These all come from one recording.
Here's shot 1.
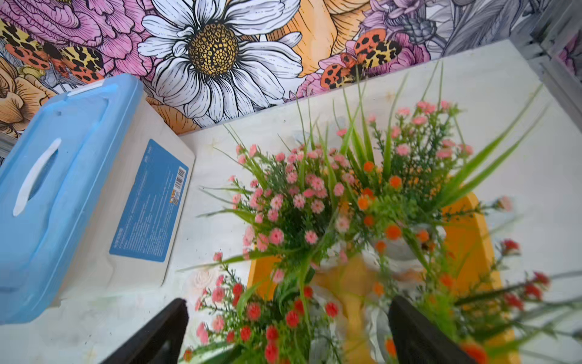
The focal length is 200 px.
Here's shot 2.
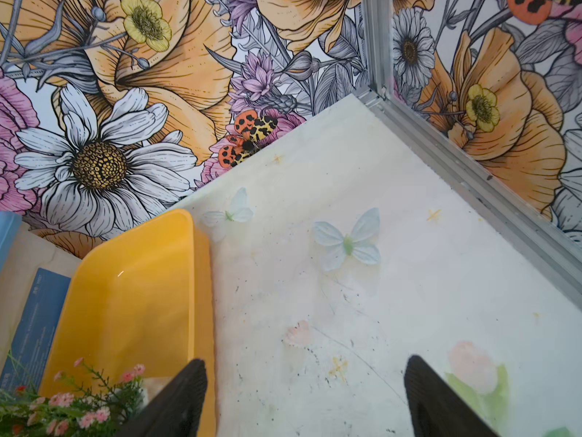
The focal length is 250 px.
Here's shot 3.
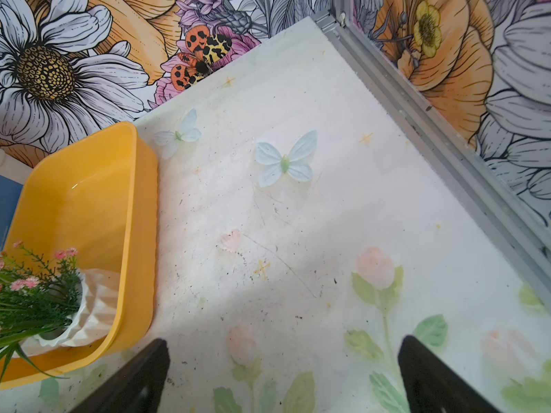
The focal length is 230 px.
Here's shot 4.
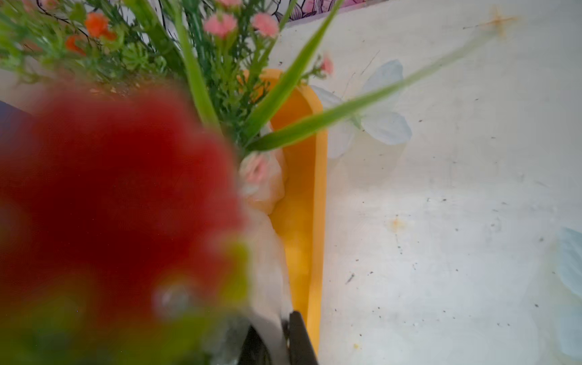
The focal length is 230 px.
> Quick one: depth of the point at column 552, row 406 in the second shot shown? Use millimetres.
208mm
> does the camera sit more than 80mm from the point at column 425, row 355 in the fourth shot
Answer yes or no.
Yes
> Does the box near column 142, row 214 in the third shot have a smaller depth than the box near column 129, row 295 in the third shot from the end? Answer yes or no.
Yes
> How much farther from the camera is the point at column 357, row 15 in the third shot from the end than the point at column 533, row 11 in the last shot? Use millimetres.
223mm
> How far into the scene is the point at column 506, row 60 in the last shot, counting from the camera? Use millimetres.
231mm
